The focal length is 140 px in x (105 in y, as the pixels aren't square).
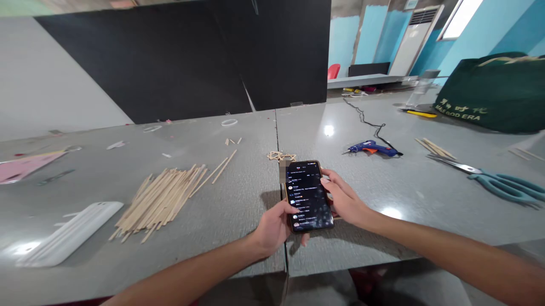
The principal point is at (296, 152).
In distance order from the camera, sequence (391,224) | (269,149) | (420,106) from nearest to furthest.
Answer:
(391,224), (269,149), (420,106)

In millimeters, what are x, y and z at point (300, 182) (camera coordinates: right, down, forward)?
(7, 79, 273)

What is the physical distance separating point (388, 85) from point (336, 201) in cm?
126.2

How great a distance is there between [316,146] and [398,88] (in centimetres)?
98.7

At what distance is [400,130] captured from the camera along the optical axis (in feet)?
1.82

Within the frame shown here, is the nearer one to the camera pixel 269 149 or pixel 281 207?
pixel 281 207

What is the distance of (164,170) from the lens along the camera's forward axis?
48.1cm

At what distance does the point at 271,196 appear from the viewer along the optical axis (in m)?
0.35

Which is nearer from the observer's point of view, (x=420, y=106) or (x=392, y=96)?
(x=420, y=106)

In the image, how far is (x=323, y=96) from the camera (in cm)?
84.8

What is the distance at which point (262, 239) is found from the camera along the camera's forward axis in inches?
8.17

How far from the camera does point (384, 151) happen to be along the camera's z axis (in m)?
0.43

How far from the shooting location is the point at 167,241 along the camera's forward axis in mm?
291

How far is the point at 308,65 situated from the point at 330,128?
46.1 cm

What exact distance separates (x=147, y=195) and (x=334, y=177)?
0.50 m

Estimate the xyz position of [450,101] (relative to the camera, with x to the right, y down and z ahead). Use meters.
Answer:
(0.667, -0.293, 0.604)

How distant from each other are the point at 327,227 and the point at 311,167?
0.14 meters

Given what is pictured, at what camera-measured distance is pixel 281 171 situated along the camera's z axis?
11.53 inches

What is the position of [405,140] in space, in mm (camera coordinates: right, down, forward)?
(393, -55, 500)

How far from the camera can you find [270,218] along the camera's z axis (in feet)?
0.70

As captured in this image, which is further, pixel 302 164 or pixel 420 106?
pixel 420 106

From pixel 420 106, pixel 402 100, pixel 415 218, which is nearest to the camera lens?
pixel 415 218

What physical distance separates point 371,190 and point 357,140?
0.26 meters
